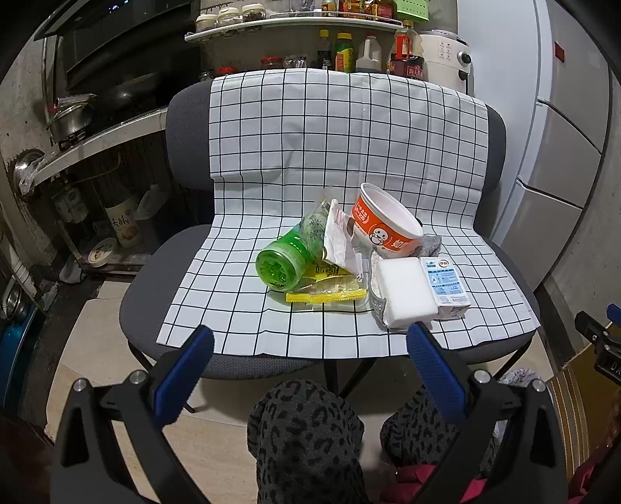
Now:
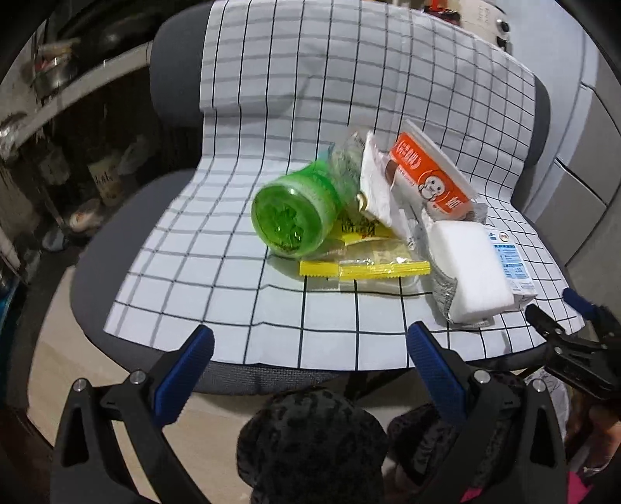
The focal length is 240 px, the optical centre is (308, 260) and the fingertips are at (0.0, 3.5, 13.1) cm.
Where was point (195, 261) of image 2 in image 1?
[219, 295]
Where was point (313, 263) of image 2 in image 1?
[294, 294]
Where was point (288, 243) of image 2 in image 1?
[279, 282]
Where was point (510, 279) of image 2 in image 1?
[443, 295]
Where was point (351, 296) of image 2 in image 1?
[320, 313]
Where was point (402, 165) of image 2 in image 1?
[357, 221]
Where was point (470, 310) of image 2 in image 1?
[397, 318]
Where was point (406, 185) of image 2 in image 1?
[361, 235]
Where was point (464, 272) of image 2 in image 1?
[393, 294]
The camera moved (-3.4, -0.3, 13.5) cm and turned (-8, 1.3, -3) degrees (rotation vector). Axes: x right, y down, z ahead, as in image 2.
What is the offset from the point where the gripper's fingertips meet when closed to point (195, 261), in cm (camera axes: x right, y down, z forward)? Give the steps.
Same point in image 1: (219, 295)
Lens distortion: small
Corrected for the turn = (219, 295) rotated by (8, -1.3, 3) degrees = (213, 257)
Disparity in x = 213 - 195 = 18 px
Pixels from centre = 213 - 308 = -95 px
Depth = (focal length * move right - pixels from centre * move ahead) / disparity = (240 * (-3.4) - (-95) * 13.5) / 18 = (-816 - (-1282.5)) / 18 = 466.5 / 18 = 25.9 cm
Right of the camera ~ -13.3 cm
Down from the camera ~ 0.1 cm
From the fingertips = (right, down, depth) - fingertips = (-13.3, 0.1, 25.9) - (0.0, 3.5, 13.1) = (-13.3, -3.4, 12.8) cm
Between the fingers? no
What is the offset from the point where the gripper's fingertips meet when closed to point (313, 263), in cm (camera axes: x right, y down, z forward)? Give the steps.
Same point in image 1: (294, 294)
Lens distortion: small
Corrected for the turn = (294, 294) rotated by (8, -1.3, 3) degrees = (288, 259)
Disparity in x = 288 - 313 = -25 px
Pixels from centre = 288 - 308 = -20 px
Depth = (focal length * move right - pixels from centre * move ahead) / disparity = (240 * (-3.4) - (-20) * 13.5) / (-25) = (-816 - (-270)) / (-25) = -546 / (-25) = 21.8 cm
Right of the camera = (x - centre x) * depth / focal length = (313 - 308) * 21.8 / 240 = 0.5 cm
Down from the camera = (y - centre y) * depth / focal length = (263 - 260) * 21.8 / 240 = 0.3 cm
From the fingertips = (right, down, depth) - fingertips = (0.5, 0.3, 21.8) - (0.0, 3.5, 13.1) = (0.5, -3.2, 8.7) cm
Between the fingers? no
